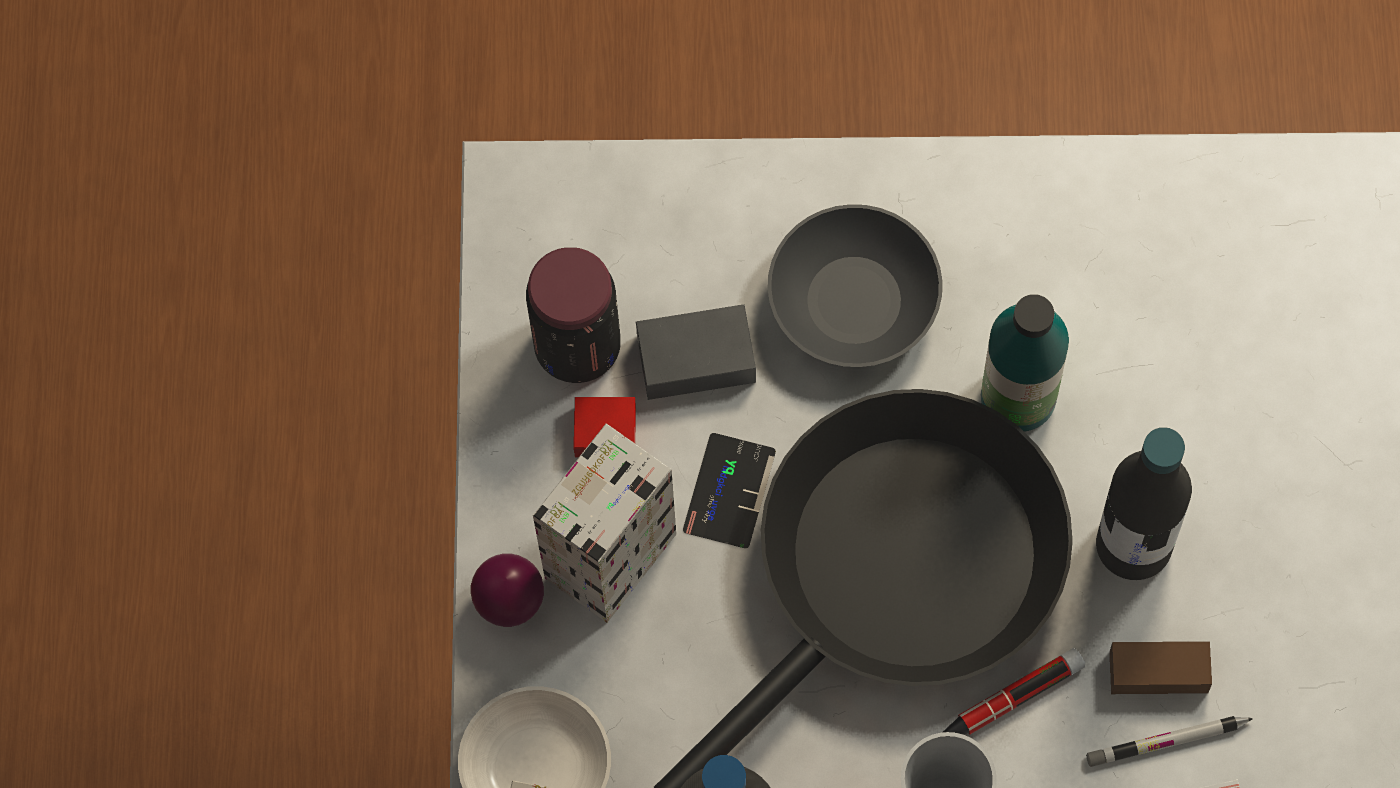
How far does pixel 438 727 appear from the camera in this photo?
3.771 meters

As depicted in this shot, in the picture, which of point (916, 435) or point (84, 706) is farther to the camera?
point (84, 706)

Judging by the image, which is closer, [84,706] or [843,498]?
[843,498]

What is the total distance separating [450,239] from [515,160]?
93.3 centimetres

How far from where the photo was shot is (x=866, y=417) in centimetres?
291.4

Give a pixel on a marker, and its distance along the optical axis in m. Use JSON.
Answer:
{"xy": [1017, 693], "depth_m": 2.850}

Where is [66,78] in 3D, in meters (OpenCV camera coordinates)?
(-0.685, -0.341, 4.023)

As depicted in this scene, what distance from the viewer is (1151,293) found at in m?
2.978

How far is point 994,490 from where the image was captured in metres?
2.920

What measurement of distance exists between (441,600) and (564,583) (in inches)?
37.71

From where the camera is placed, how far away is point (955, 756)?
2.802 meters

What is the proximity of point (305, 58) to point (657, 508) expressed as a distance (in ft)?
4.467

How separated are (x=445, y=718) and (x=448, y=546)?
18.3 centimetres

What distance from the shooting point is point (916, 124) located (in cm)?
398.8

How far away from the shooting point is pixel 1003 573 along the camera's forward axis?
2896mm

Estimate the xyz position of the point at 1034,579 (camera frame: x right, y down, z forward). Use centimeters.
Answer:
(26.0, 14.4, 288.9)

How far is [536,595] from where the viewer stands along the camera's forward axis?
9.374ft

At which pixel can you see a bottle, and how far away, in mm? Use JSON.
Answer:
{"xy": [1145, 508], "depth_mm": 2753}
